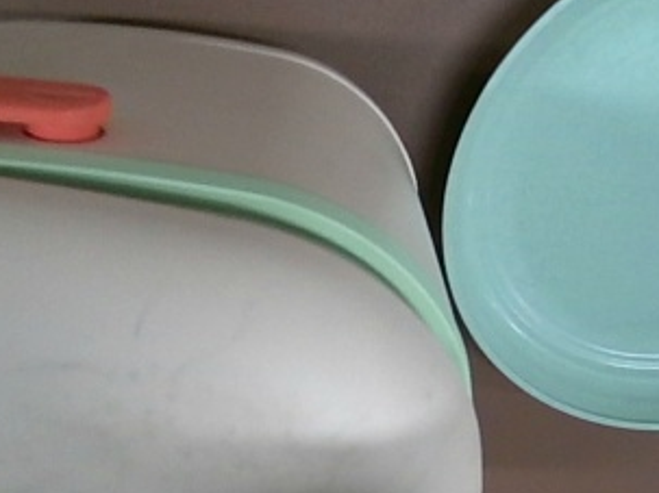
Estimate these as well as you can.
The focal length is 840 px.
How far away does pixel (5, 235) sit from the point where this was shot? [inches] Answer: 5.6 inches
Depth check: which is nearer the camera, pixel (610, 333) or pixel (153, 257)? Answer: Pixel (153, 257)
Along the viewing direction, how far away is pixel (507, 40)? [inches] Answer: 11.6 inches
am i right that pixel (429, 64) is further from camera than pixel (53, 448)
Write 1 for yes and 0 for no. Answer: 1
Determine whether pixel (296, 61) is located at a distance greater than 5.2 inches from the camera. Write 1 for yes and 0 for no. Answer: 1
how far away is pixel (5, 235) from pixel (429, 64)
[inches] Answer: 7.5 inches
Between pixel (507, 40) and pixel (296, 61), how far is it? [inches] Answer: 2.9 inches
